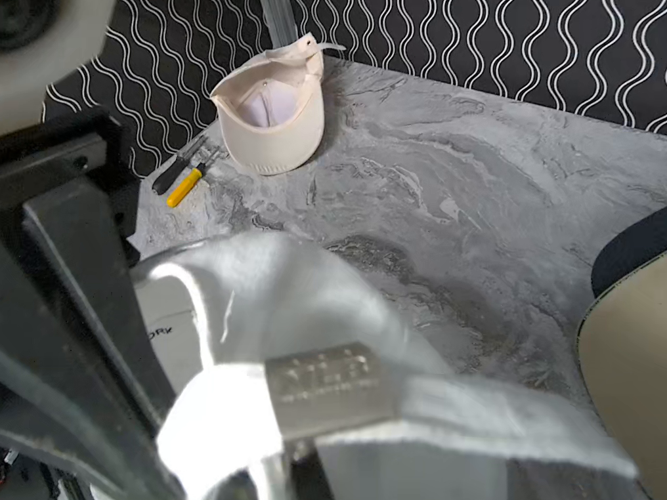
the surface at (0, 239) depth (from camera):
9.7 centimetres
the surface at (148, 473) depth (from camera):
9.5 centimetres
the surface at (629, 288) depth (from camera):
39.5 centimetres
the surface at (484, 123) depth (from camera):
66.1 centimetres
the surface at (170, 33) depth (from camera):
73.2 centimetres
